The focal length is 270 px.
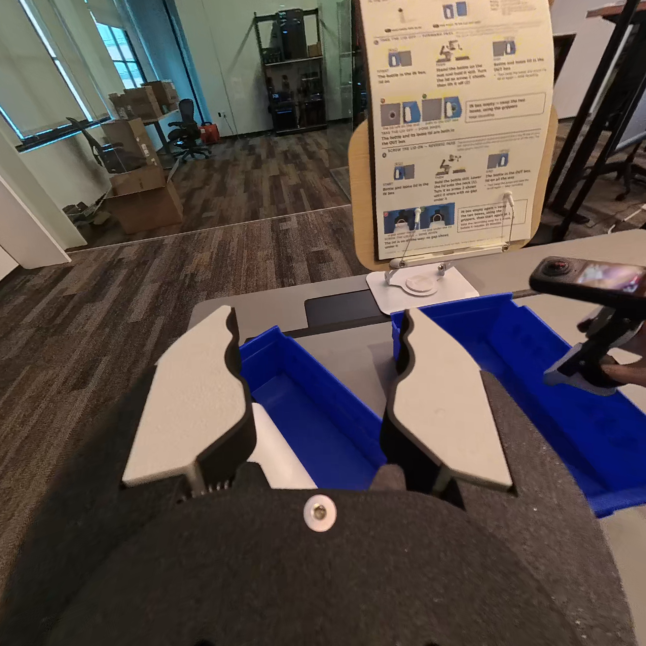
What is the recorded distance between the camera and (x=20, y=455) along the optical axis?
3.973ft

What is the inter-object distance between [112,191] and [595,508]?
3922 millimetres

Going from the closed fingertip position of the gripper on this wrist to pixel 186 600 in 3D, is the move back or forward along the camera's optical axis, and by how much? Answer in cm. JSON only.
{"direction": "back", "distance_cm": 10.5}

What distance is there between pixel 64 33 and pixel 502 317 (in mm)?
6362

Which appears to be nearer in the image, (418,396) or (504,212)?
(418,396)

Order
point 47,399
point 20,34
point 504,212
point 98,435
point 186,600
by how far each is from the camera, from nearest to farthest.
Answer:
1. point 186,600
2. point 98,435
3. point 504,212
4. point 47,399
5. point 20,34

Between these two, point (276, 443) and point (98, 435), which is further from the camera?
point (276, 443)

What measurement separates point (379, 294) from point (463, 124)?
0.334 metres

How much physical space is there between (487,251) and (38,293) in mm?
3113

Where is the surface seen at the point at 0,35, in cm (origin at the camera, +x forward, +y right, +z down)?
(280.2, -333.0, -297.2)

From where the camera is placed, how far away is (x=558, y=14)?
11.020 feet

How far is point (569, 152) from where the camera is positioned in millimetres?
1609

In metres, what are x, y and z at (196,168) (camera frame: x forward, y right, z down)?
(4.656, -2.165, -2.656)

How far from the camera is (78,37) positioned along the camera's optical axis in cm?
391.2

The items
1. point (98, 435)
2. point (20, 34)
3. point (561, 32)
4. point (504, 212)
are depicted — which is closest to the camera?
point (98, 435)

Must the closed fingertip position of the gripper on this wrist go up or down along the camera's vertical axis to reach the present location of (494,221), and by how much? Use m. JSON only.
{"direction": "up", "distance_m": 0.173}

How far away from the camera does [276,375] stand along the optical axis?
1.643ft

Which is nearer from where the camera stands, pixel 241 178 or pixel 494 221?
pixel 494 221

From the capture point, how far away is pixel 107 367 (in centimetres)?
153.7

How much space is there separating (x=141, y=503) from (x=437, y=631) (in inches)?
2.15

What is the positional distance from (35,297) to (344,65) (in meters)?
5.406

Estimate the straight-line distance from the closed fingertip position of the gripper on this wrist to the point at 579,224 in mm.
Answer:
2895

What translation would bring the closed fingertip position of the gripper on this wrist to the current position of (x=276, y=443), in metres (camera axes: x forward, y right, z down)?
(0.203, -0.058, 0.163)

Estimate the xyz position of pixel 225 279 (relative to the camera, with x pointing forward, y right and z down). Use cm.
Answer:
(207.7, -74.4, -33.6)

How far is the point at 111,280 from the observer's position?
7.338 ft

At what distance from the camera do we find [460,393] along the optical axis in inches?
3.14

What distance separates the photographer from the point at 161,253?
249.0cm
